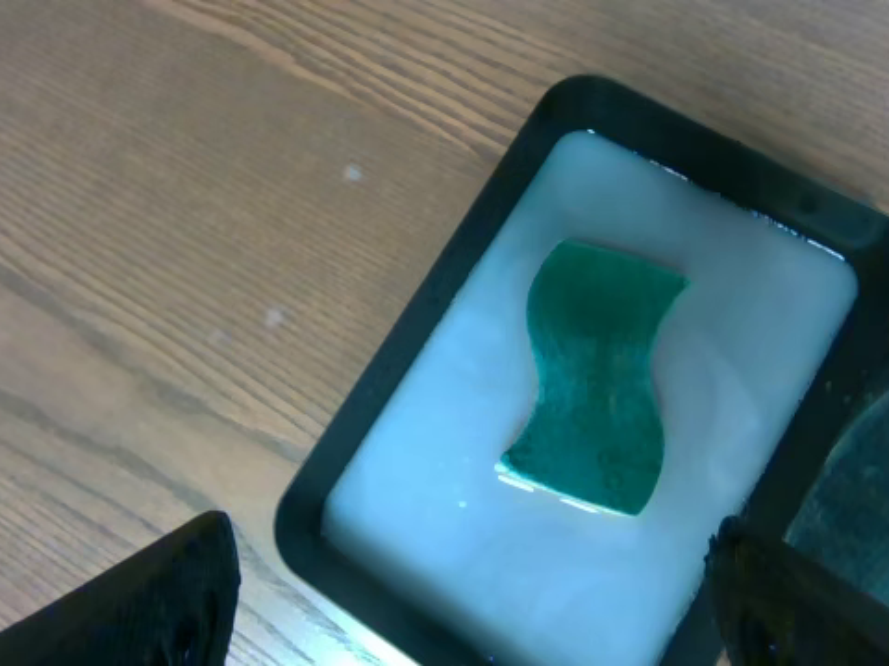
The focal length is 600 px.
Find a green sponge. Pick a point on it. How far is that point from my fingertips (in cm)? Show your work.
Where the fingertips would meet: pixel (468, 546), depth ≈ 9.5 cm
Green sponge: pixel (586, 452), depth ≈ 26.2 cm
Forward = object depth − fingertip depth = 26.2 − 9.5 = 16.7 cm
Right of the fingertips ≈ 5.0 cm
Down from the fingertips ≈ 1.8 cm
Distance = √(forward² + right² + down²) = √(16.7² + 5.0² + 1.8²) = 17.5 cm
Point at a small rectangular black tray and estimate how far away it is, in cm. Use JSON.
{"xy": [589, 102], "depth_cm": 29.7}
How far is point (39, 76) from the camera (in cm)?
37.0
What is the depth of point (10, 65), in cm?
37.3
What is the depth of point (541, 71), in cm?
33.7
